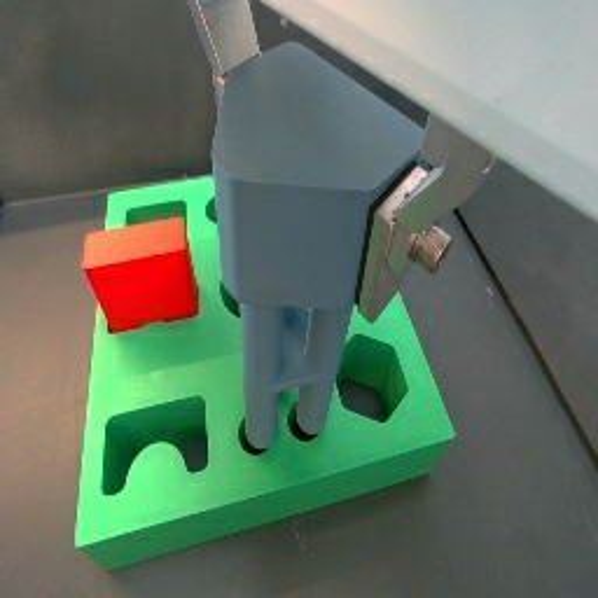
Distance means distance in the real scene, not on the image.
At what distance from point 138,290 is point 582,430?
1.135 ft

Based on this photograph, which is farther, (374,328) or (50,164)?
(50,164)

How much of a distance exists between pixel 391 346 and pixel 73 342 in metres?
0.27

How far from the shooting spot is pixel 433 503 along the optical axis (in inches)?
10.27

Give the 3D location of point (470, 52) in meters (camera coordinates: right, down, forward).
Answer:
(0.032, -0.033, 0.065)

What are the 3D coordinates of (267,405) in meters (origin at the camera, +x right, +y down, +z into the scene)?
(-0.013, 0.042, 0.190)

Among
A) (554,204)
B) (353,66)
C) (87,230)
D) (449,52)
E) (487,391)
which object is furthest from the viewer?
(353,66)

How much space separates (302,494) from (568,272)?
27.5 centimetres

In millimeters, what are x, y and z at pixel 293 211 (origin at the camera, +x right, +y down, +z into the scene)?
(0, -20, 110)

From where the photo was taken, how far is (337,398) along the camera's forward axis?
0.798 feet

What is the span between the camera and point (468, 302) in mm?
352

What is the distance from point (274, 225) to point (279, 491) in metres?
0.15

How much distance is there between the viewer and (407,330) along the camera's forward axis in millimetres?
272

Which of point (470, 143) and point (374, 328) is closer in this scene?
point (470, 143)

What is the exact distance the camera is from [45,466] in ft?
0.86

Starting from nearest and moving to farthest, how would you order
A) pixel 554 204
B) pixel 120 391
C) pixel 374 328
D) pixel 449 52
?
1. pixel 449 52
2. pixel 120 391
3. pixel 374 328
4. pixel 554 204

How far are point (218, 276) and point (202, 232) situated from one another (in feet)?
0.14

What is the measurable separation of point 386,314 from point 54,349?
0.28 meters

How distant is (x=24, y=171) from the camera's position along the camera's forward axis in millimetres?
386

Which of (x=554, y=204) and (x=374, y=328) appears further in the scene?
(x=554, y=204)

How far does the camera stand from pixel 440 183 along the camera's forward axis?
95 millimetres

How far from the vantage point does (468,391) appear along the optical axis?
1.002 feet

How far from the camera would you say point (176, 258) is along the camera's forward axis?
235 mm
